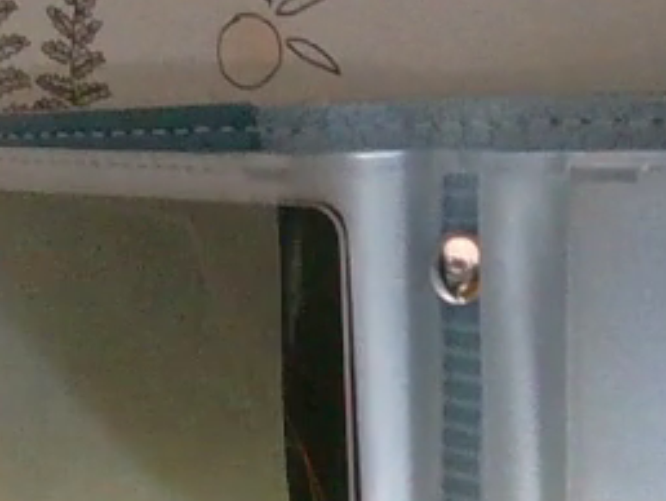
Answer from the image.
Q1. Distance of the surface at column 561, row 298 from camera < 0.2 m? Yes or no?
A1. Yes

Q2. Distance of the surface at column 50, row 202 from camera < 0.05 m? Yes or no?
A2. No

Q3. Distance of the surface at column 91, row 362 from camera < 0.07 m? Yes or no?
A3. No

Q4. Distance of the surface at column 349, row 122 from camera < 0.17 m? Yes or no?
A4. Yes

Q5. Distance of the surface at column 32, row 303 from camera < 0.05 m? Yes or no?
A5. No

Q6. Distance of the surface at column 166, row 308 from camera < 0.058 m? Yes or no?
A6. No

